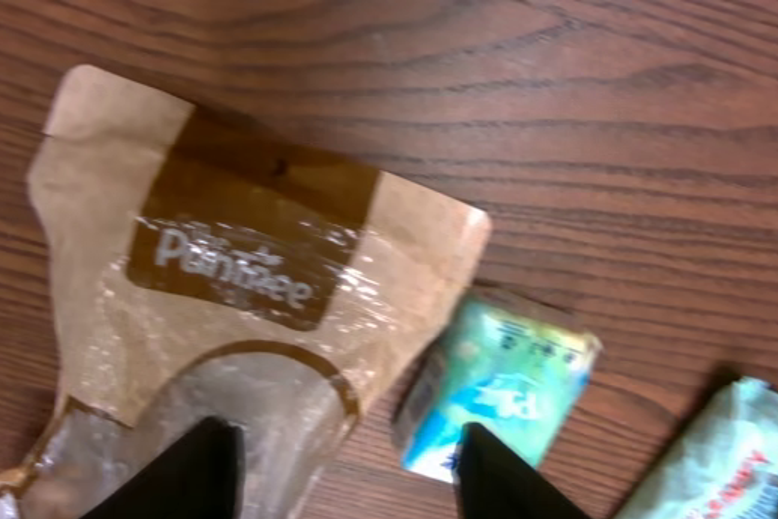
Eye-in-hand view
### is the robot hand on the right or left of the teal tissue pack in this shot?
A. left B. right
A.

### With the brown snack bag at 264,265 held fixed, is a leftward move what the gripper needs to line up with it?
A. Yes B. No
A.

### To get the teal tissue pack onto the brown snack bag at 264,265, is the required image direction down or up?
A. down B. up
B.

